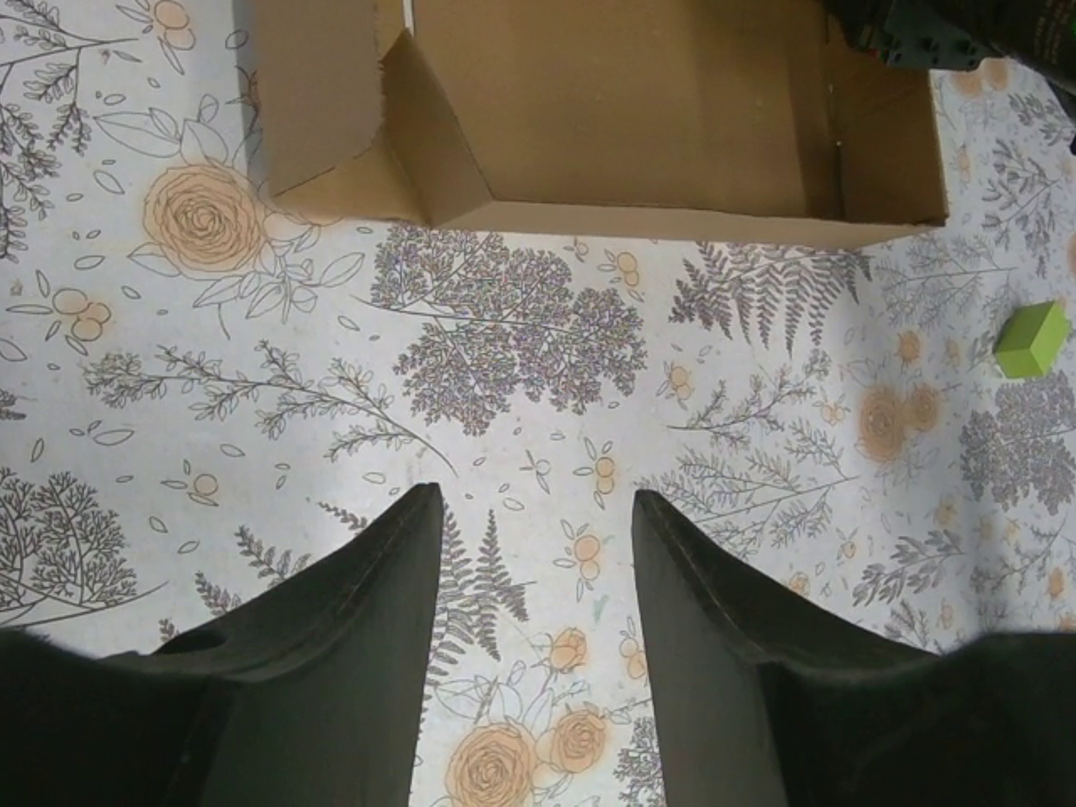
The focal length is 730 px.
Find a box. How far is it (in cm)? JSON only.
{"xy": [639, 118], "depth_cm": 34.8}
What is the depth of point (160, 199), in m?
0.245
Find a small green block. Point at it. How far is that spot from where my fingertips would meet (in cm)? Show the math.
Where the fingertips would meet: pixel (541, 502), depth ≈ 14.9 cm
Small green block: pixel (1036, 332), depth ≈ 47.2 cm
Ahead = object depth - fingertip depth = 47.2 - 14.9 = 32.3 cm
Right of the fingertips ≈ 32.2 cm
Down from the fingertips ≈ -7.1 cm
Straight-line distance = √(ahead² + right² + down²) = √(32.3² + 32.2² + (-7.1)²) = 46.2 cm
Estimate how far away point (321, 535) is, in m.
0.262
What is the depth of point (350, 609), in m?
0.085
